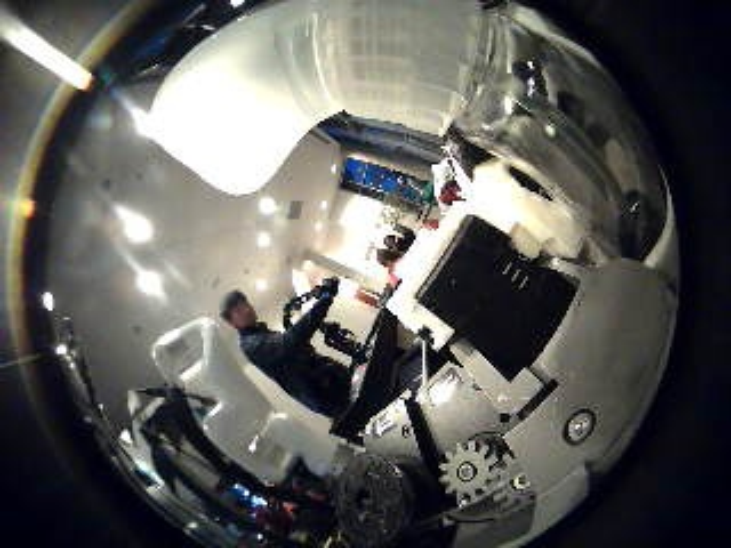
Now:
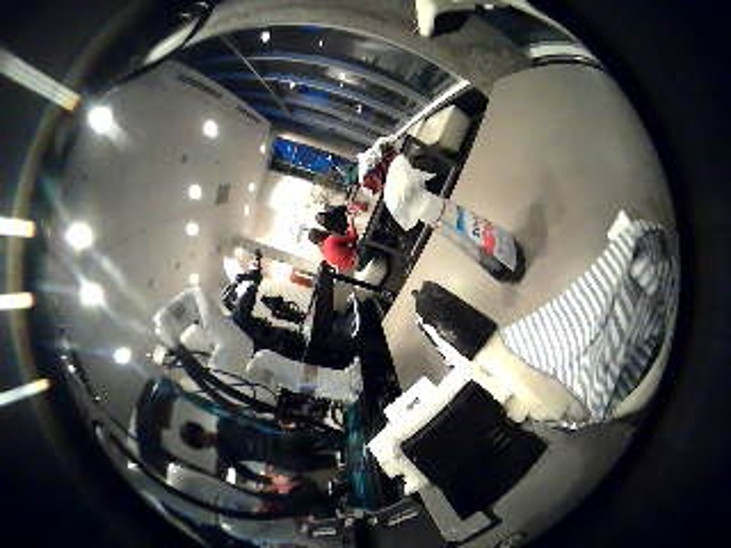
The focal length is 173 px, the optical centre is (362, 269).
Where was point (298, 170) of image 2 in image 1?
[368, 190]
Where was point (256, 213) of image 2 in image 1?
[328, 230]
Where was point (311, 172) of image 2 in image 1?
[382, 192]
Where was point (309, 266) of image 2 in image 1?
[375, 285]
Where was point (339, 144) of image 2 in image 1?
[409, 164]
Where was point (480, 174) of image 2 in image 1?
out of view
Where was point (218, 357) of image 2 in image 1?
[217, 416]
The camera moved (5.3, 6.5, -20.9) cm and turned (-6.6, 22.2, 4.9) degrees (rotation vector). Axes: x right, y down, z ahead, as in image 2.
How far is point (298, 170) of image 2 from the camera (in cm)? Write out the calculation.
Same point in image 1: (368, 190)
Lens distortion: too large to triangulate
Depth ≈ 599.6 cm
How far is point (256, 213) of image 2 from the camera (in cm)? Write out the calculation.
Same point in image 1: (328, 230)
Lens distortion: too large to triangulate
Depth ≈ 568.1 cm
